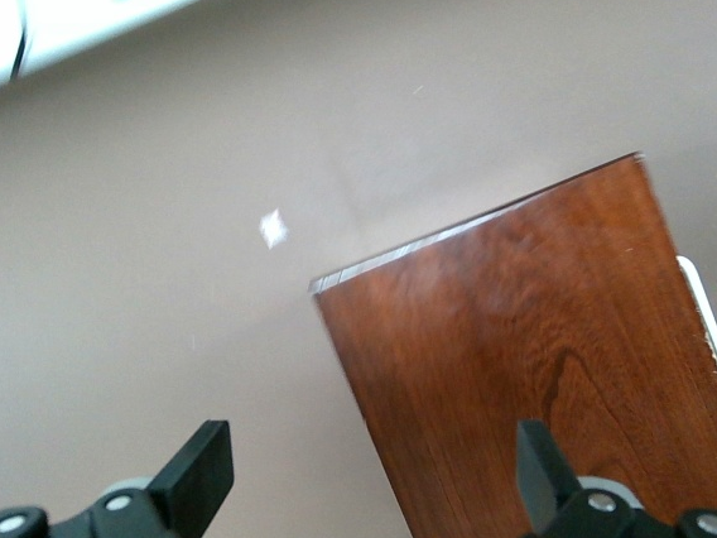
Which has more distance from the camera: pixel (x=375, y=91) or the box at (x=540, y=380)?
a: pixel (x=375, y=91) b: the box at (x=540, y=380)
a
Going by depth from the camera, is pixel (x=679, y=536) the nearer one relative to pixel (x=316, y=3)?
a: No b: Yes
b
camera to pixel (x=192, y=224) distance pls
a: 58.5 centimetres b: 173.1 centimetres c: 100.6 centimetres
a
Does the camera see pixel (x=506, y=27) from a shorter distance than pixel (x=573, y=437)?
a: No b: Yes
a
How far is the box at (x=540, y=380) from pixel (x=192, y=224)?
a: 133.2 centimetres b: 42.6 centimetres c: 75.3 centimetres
b
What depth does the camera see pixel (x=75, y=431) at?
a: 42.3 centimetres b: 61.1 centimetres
b
